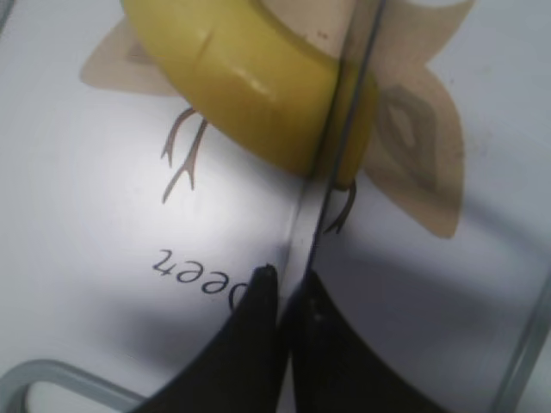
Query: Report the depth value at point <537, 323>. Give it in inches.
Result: 5.7
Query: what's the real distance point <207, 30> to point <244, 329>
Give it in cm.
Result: 7.3
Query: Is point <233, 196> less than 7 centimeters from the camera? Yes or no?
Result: No
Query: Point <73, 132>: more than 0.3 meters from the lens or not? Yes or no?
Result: No
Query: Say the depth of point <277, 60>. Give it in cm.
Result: 10.9
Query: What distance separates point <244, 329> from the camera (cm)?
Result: 8.7
